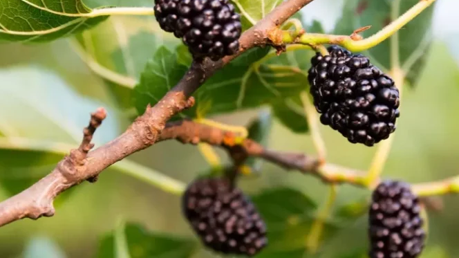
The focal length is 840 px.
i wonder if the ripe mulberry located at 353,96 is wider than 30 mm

No

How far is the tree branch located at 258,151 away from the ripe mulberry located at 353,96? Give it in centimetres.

Roughly 5.8 cm

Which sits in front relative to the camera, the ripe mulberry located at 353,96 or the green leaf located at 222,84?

The ripe mulberry

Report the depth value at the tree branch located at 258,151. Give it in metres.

Roughly 0.209 m

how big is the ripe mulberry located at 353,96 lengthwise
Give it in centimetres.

Roughly 2.0 cm

